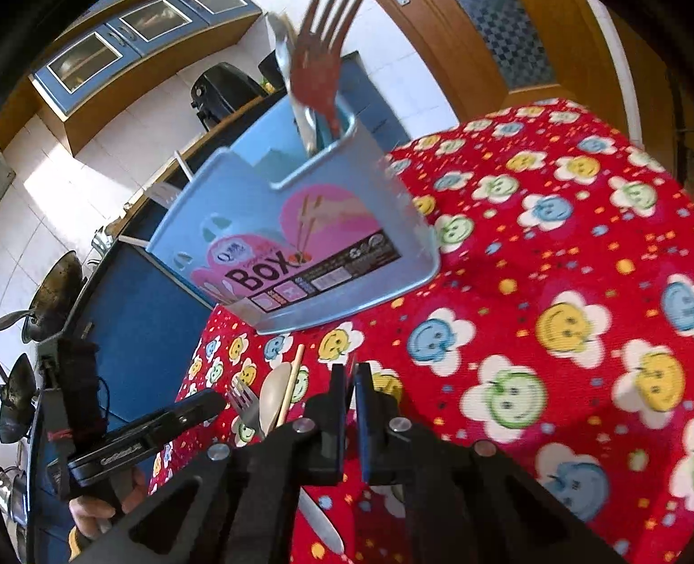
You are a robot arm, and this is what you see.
**Figure out the depth difference between pixel 170,215 and the closer pixel 491,438
[cm] A rough figure will do.**
~6 centimetres

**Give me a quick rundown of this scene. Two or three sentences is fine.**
A kitchen seen at a tilt, with a table covered by a red cloth printed with smiley-faced flowers. A light blue plastic bin with cutlery in it sits on the table, with a fork, a spoon and other utensils lying beside it. Black gripper jaws reach in from the bottom, a hand holds another black device at the lower left, and blue cabinets and hanging pans are in the background.

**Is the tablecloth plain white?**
No, it's red with a flower print.

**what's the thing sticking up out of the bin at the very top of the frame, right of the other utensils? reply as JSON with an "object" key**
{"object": "fork"}

**Need depth of the box located at 303,223 from the camera. [cm] A rough figure will do.**
~15 centimetres

